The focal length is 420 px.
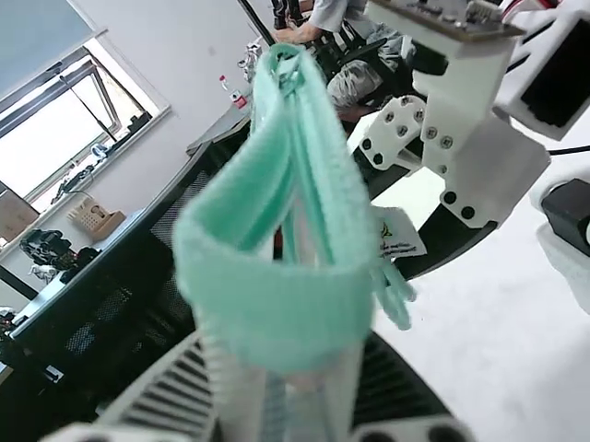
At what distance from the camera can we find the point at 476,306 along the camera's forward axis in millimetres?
376

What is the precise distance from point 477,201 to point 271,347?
0.392 ft

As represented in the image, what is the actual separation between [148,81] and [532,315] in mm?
4192

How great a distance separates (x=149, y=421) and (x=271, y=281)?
0.05 meters

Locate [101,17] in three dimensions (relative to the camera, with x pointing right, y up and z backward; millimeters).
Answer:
(-1738, 1895, -3769)

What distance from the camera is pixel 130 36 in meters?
3.86

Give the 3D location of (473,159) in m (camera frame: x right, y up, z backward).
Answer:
(0.077, 0.029, -0.181)

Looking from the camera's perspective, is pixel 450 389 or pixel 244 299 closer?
pixel 244 299

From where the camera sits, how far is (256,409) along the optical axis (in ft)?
0.42

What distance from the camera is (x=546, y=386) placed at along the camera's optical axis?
28.8cm

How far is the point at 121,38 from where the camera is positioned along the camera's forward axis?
3831 mm

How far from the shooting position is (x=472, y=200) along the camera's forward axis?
185 mm

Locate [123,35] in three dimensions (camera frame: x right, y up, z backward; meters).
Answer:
(-1.571, 1.757, -3.835)

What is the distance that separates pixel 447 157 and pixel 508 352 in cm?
21.5

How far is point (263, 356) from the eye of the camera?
11.8cm

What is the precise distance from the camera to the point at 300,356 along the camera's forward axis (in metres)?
0.12

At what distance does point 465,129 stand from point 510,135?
18 millimetres

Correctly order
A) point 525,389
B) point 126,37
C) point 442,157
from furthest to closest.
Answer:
point 126,37, point 525,389, point 442,157

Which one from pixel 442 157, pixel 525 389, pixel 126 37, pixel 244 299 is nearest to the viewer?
pixel 244 299

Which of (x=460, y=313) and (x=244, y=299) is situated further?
(x=460, y=313)

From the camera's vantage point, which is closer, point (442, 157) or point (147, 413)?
point (147, 413)

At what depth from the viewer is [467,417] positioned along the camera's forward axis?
0.31 m
